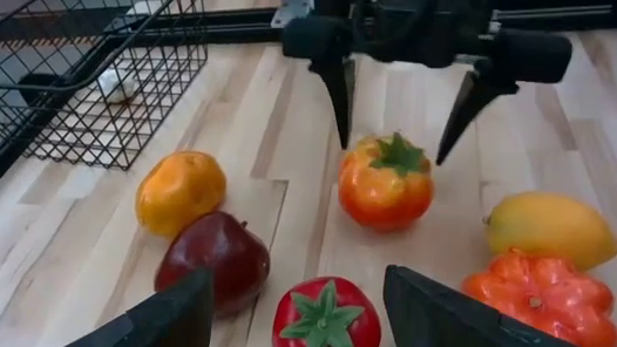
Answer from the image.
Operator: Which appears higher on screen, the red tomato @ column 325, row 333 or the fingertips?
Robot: The fingertips
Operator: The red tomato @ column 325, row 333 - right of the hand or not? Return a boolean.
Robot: True
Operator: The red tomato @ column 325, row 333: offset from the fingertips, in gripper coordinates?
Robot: 2.4 cm right, 8.4 cm down and 8.6 cm forward
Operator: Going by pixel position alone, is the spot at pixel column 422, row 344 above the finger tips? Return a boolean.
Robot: False
